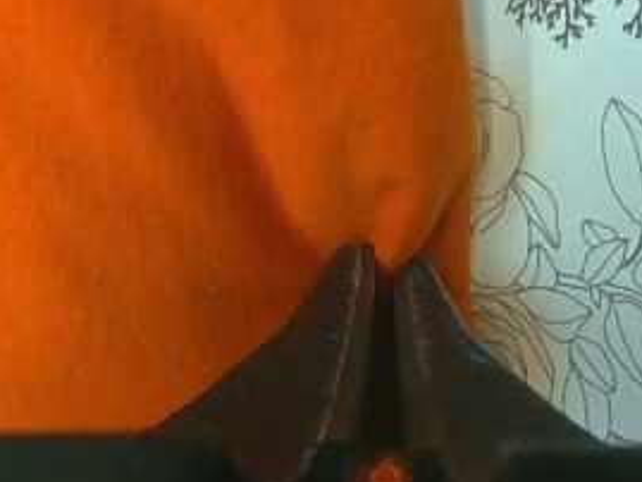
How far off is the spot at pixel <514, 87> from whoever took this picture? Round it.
approximately 6 inches

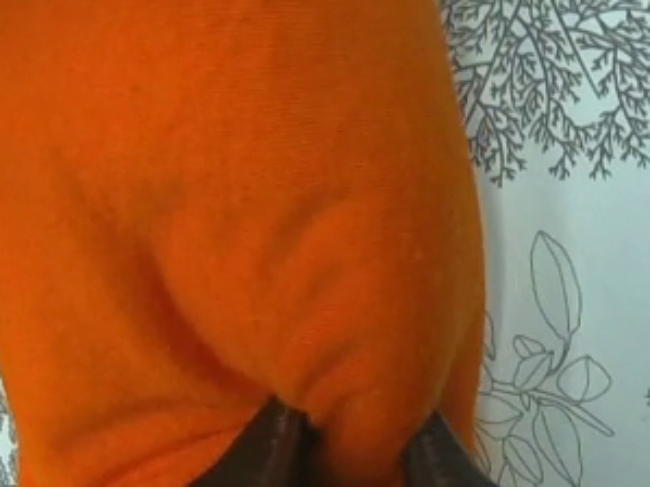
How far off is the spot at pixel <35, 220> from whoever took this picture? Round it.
approximately 5 inches

